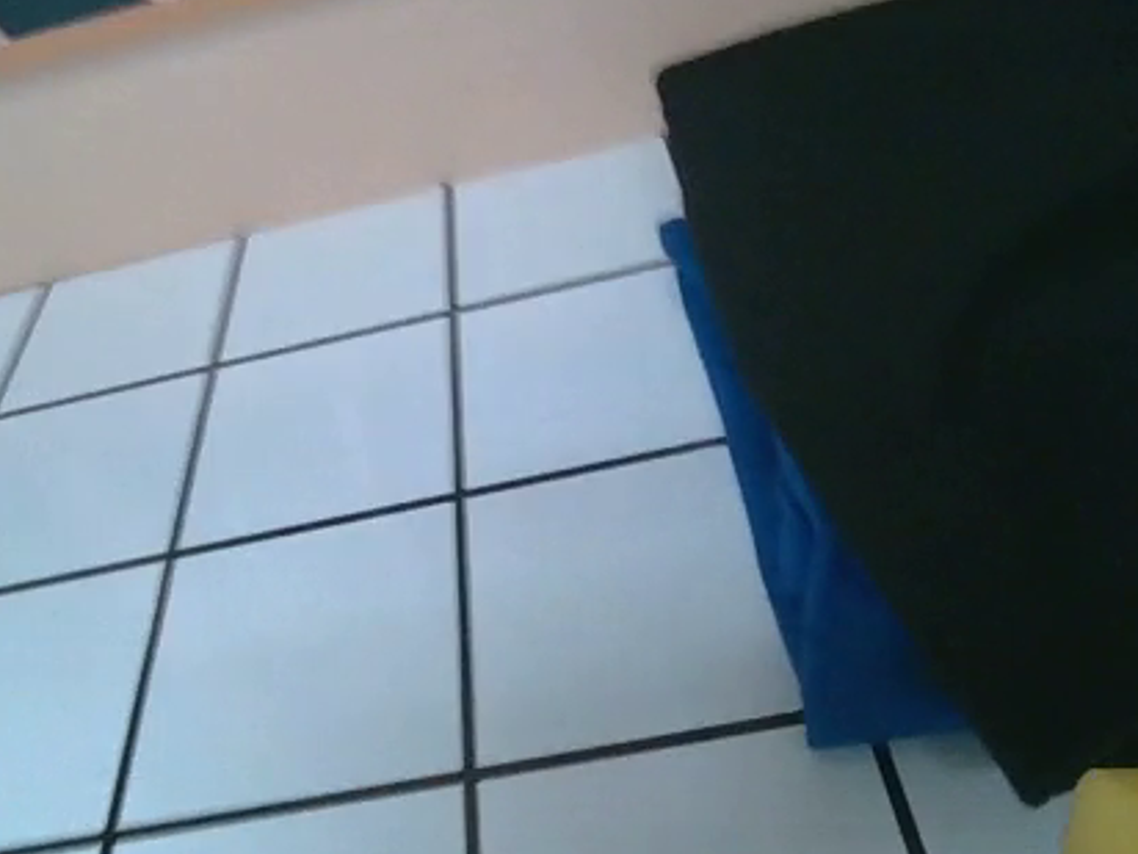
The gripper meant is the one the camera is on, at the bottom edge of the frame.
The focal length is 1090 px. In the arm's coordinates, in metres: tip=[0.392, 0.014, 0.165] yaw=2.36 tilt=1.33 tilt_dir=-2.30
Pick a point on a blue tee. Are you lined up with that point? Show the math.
Blue tee: pixel (785, 565)
Spot straight below the gripper: below the picture
Gap right in the picture ~ 0.043 m
Gap up in the picture ~ 0.144 m
Picture right, in the arm's axes = (cos(yaw), sin(yaw)) = (cos(2.36), sin(2.36)) = (-0.710, 0.704)
Picture up, in the arm's axes = (-sin(yaw), cos(yaw)) = (-0.704, -0.710)
Move = gap right * picture right + gap up * picture up = 0.043 * (-0.710, 0.704) + 0.144 * (-0.704, -0.710) = (-0.132, -0.072) m
Goal = tip + move = (0.392, 0.014) + (-0.132, -0.072) = (0.260, -0.058) m
Length of the move = sqrt((-0.132)**2 + (-0.072)**2) = 0.150 m
Lined up (within 0.02 m)? 0.150 >= 0.02, so no
